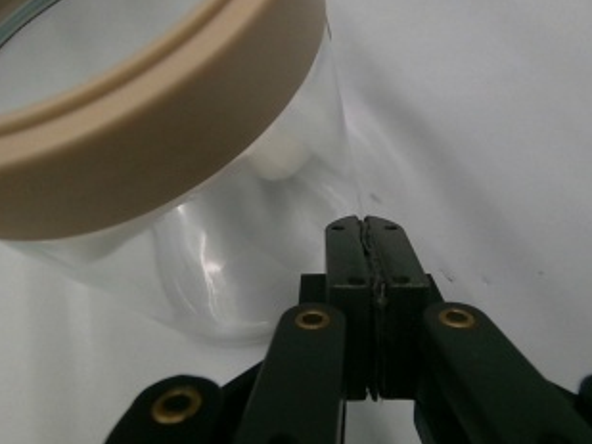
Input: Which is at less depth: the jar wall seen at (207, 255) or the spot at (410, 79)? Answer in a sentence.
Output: I'd say the jar wall seen at (207, 255).
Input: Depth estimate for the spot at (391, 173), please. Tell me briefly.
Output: Around 14.5 centimeters.
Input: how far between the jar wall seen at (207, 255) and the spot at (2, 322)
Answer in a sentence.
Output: They're about 8.5 centimeters apart.
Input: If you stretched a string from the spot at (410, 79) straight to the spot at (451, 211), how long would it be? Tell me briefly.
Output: Close to 6.2 centimeters.
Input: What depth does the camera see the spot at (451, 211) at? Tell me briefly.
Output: Maybe 13.3 centimeters.
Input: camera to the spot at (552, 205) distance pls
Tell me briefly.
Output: Looks like 12.5 centimeters.
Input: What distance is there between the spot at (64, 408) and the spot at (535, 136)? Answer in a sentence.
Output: I get 17.9 centimeters.
